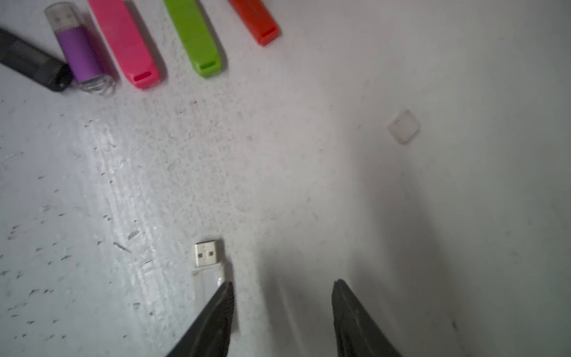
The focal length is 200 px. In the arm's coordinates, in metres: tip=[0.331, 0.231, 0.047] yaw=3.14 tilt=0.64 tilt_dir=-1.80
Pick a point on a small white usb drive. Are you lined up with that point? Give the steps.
Small white usb drive: pixel (209, 278)
Spot straight below the gripper: (276, 270)
Gap right in the image: about -0.041 m
Gap up in the image: about -0.003 m
Image right, in the arm's axes = (cos(yaw), sin(yaw)) = (cos(3.14), sin(3.14)) = (-1.000, 0.002)
Image up, in the arm's axes = (-sin(yaw), cos(yaw)) = (-0.002, -1.000)
Move = gap right * image right + gap up * image up = -0.041 * (-1.000, 0.002) + (-0.003) * (-0.002, -1.000) = (0.041, 0.003) m
New position = tip + move = (0.331, 0.231) + (0.041, 0.003) = (0.372, 0.234) m
Distance to move = sqrt(0.041^2 + 0.003^2) = 0.041 m
Lined up (within 0.02 m)? 0.041 >= 0.02, so no
